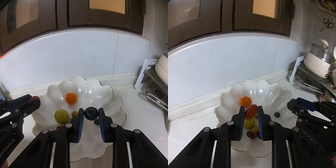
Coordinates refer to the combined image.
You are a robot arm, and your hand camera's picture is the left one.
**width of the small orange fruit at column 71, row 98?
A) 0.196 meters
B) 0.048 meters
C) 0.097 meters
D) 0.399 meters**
B)

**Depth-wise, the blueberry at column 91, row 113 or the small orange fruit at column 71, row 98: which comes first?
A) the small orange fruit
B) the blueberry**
B)

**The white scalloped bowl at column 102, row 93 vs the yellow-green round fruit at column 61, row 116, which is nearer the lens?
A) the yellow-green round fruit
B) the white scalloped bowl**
A)

